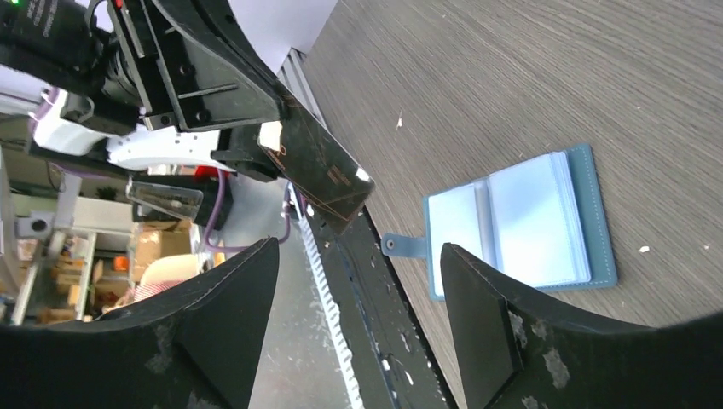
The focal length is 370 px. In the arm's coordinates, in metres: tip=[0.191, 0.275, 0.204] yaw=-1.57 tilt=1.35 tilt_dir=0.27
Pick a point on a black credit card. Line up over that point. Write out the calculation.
Black credit card: pixel (317, 165)
Spot straight below the gripper: (559, 288)
Error right in the picture ≈ -0.049 m
Error up in the picture ≈ 0.058 m
Picture right, in the arm's axes = (cos(yaw), sin(yaw)) = (cos(-1.57), sin(-1.57)) = (0.001, -1.000)
Picture up, in the arm's axes = (-sin(yaw), cos(yaw)) = (1.000, 0.001)
Move = error right · picture right + error up · picture up = -0.049 · (0.001, -1.000) + 0.058 · (1.000, 0.001) = (0.058, 0.049) m
Goal = tip + move = (0.191, 0.275) + (0.058, 0.049) = (0.249, 0.324) m
Length of the move = √(0.058² + 0.049²) = 0.076 m
Lined up before the move (within 0.02 m)? 0.076 ≥ 0.02, so no
